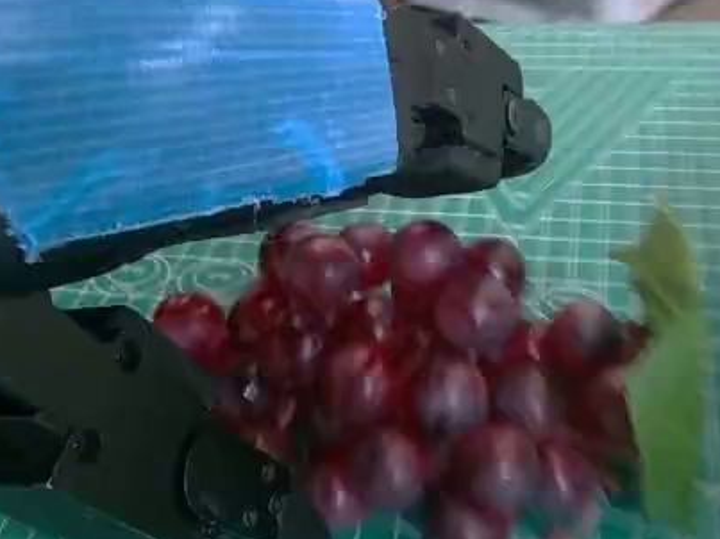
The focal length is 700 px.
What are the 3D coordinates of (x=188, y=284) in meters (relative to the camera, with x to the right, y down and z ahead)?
(-0.058, 0.006, 0.244)

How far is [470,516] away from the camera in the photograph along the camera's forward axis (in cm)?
13.6

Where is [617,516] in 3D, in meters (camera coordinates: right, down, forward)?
(0.062, 0.059, 0.160)

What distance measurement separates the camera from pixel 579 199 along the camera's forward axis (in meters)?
0.247

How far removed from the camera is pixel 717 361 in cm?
18.9

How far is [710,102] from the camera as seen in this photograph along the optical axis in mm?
279

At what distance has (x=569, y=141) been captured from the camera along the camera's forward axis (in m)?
0.273

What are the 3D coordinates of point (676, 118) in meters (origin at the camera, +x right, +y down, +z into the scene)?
(0.125, -0.060, 0.274)

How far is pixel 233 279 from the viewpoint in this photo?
0.793 feet

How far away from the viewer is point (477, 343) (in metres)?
0.145

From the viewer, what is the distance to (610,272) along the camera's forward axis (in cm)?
21.9

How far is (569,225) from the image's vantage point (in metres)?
0.238

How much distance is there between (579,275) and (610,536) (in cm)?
8.8
